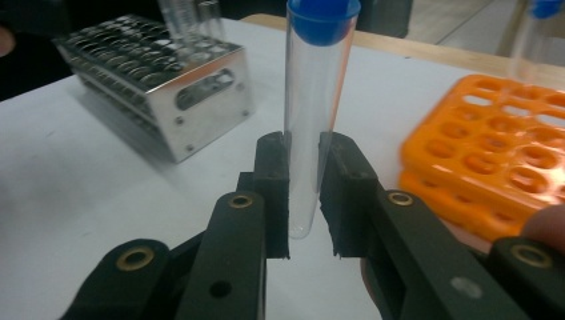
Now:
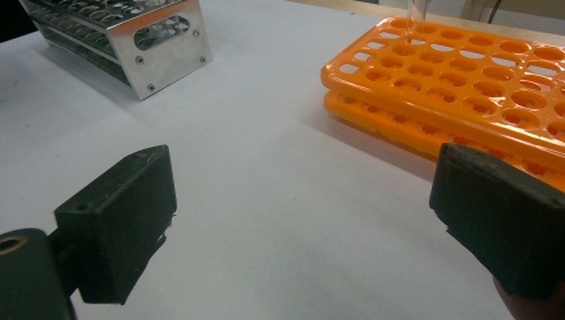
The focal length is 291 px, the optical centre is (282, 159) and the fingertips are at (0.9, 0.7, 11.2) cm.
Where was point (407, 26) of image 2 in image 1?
[499, 88]
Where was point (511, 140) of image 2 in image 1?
out of view
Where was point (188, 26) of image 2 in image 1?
[232, 78]
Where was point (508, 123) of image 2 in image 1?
out of view
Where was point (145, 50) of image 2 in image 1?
[186, 109]
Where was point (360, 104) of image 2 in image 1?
[447, 190]
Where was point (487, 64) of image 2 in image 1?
out of view
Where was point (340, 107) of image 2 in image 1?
[419, 191]
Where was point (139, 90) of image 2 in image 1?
[177, 152]
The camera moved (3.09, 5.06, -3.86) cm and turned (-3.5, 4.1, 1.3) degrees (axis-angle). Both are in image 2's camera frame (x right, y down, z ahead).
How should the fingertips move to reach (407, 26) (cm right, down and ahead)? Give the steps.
Same point in image 1: (499, 88)
Lens distortion: small
Without the rotation = (499, 88) rotated by (3.5, -4.1, -1.3) degrees = (470, 68)
Parallax in x = 470 - 407 = 63 px
Pixels from centre = 470 - 282 = 188 px
Depth = (focal length × move right - pixels from centre × move ahead) / parallax = (291 × 3.09 - 188 × (-3.86)) / 63 = (899.19 - (-725.68)) / 63 = 1624.87 / 63 = 25.8 cm
Right of the camera ≈ 11.2 cm
Down from the camera ≈ -11.9 cm
Offset = (right, down, depth) - fingertips = (11.2, -11.9, 25.8) - (0.9, 0.7, 11.2) = (10.3, -12.6, 14.6) cm
Is that point where the fingertips would close? no
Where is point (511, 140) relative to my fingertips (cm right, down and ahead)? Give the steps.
Same point in image 1: out of view, so can't triangulate
Depth ≈ 16.4 cm
Right of the camera ≈ 13.1 cm
Down from the camera ≈ -1.1 cm
Offset = (right, down, depth) - fingertips = (13.1, -1.1, 16.4) - (0.9, 0.7, 11.2) = (12.2, -1.8, 5.2) cm
Is that point where the fingertips would close? no
